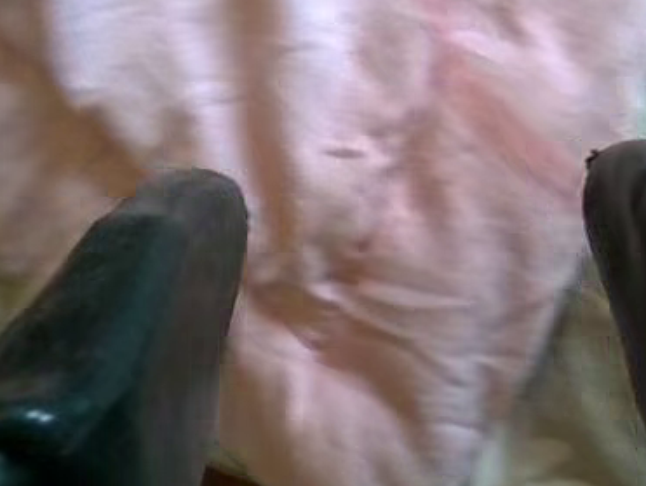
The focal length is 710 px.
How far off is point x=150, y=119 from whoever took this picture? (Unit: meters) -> ~0.178m
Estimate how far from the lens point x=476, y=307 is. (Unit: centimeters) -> ~15.2cm
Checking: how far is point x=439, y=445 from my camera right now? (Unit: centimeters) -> ~15.5cm
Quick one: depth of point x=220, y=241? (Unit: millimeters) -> ~85mm
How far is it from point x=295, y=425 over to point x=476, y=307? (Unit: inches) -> ~2.2in
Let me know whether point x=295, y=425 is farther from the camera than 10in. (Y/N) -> N
